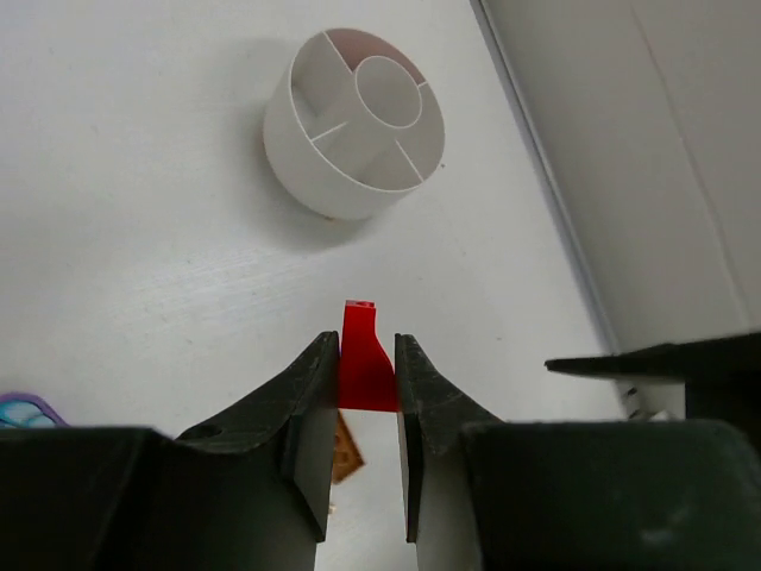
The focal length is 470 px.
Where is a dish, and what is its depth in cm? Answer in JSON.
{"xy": [321, 167], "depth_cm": 35.7}
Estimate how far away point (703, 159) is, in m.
0.550
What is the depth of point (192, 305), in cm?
36.8
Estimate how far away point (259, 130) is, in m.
0.431
